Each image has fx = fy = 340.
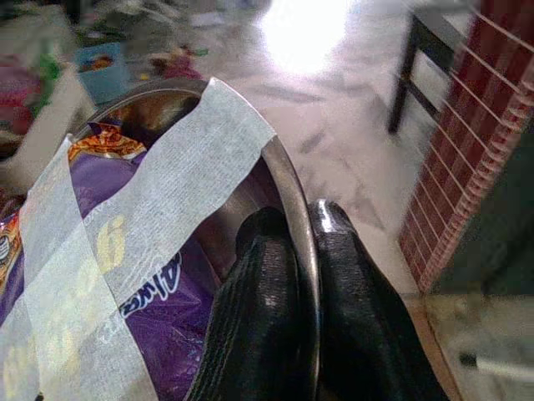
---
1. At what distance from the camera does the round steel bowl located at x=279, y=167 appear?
8 cm
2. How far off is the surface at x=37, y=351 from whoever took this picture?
11 cm
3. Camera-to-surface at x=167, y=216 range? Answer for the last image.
10 cm
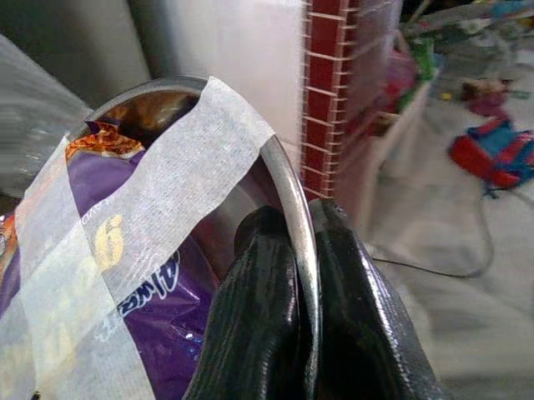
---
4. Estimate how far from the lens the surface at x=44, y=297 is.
12 cm
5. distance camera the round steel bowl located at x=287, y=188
8 cm
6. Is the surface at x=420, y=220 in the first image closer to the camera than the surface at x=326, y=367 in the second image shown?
No
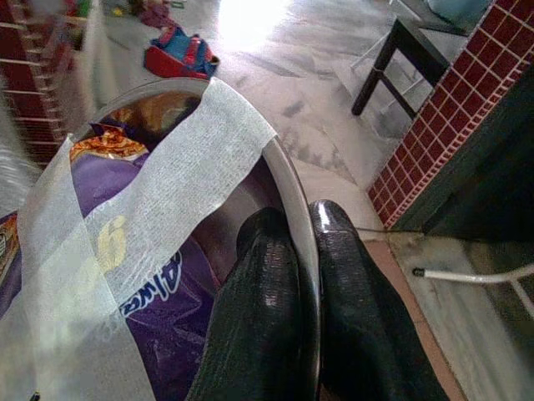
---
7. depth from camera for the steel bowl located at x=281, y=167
8 cm
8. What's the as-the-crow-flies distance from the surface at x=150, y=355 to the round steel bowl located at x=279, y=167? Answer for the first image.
6 cm
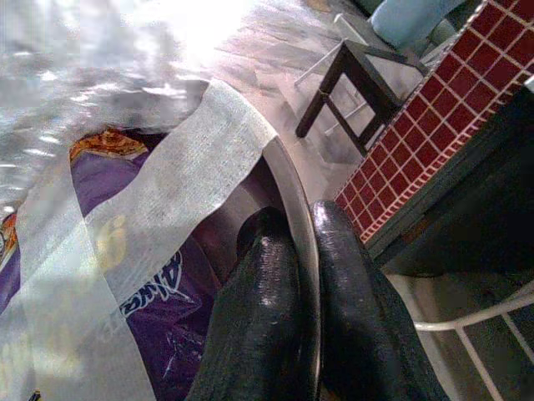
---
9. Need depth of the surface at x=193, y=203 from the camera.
10 cm
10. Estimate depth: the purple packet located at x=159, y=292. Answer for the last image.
10 cm
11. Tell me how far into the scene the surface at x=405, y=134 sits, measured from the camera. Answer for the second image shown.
109 cm
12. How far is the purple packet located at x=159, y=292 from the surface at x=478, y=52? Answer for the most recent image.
75 cm
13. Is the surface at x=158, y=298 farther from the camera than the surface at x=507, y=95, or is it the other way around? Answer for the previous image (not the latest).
The surface at x=507, y=95
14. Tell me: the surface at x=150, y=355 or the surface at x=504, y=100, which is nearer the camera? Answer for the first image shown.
The surface at x=150, y=355
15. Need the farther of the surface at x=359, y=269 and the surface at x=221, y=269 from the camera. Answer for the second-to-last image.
The surface at x=221, y=269
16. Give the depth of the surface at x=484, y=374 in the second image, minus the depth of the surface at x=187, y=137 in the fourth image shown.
69 cm
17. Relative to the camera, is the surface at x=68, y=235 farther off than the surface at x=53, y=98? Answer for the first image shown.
No
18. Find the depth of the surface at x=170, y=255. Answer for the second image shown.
10 cm
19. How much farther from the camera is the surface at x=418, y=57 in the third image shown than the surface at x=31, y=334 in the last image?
102 cm
